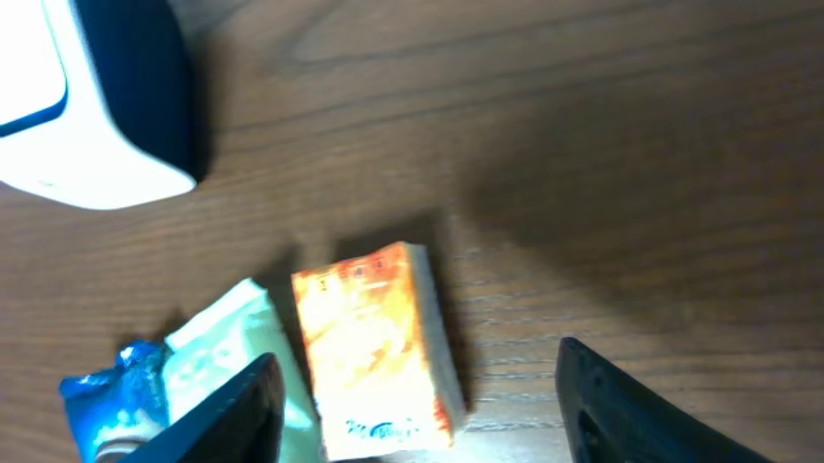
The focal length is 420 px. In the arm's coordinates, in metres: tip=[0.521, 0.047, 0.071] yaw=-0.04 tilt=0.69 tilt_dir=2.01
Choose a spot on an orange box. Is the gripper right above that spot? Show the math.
Orange box: at (374, 347)
Spot straight below the gripper: (477, 349)
Error right in the image ≈ -0.032 m
Error up in the image ≈ 0.002 m
Image right, in the arm's axes = (cos(yaw), sin(yaw)) = (cos(-0.04), sin(-0.04)) = (0.999, -0.040)
Image up, in the arm's axes = (-sin(yaw), cos(yaw)) = (0.040, 0.999)
Move = error right × image right + error up × image up = -0.032 × (0.999, -0.040) + 0.002 × (0.040, 0.999) = (-0.032, 0.003) m
Goal = tip + move = (0.521, 0.047) + (-0.032, 0.003) = (0.489, 0.050) m
Distance to move = √((-0.032)² + 0.003²) = 0.032 m
Lined up (within 0.02 m)? 0.032 ≥ 0.02, so no
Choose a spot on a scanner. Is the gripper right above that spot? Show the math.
Scanner: at (89, 104)
Spot straight below the gripper: (477, 349)
Error right in the image ≈ -0.147 m
Error up in the image ≈ 0.097 m
Image right, in the arm's axes = (cos(yaw), sin(yaw)) = (cos(-0.04), sin(-0.04)) = (0.999, -0.040)
Image up, in the arm's axes = (-sin(yaw), cos(yaw)) = (0.040, 0.999)
Move = error right × image right + error up × image up = -0.147 × (0.999, -0.040) + 0.097 × (0.040, 0.999) = (-0.143, 0.103) m
Goal = tip + move = (0.521, 0.047) + (-0.143, 0.103) = (0.378, 0.150) m
Distance to move = √((-0.143)² + 0.103²) = 0.176 m
Lined up (within 0.02 m)? 0.176 ≥ 0.02, so no
